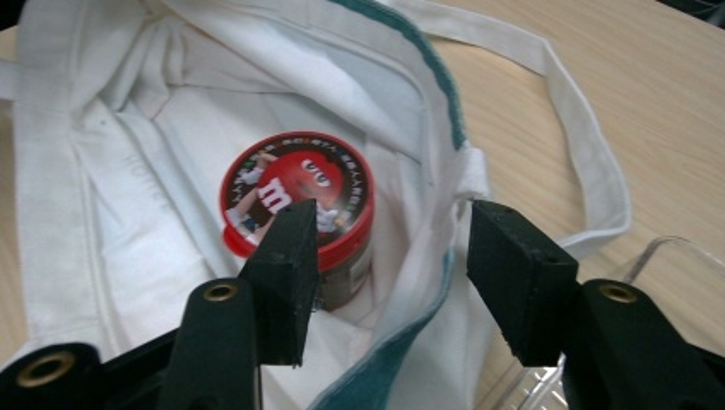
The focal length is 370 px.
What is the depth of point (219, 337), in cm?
5.6
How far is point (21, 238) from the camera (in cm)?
19.3
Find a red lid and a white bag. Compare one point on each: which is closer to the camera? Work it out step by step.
Red lid: at (300, 166), depth ≈ 15.8 cm
White bag: at (149, 84), depth ≈ 27.5 cm
Compare the depths: 15.8 < 27.5
Closer: red lid
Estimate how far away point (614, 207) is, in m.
0.20
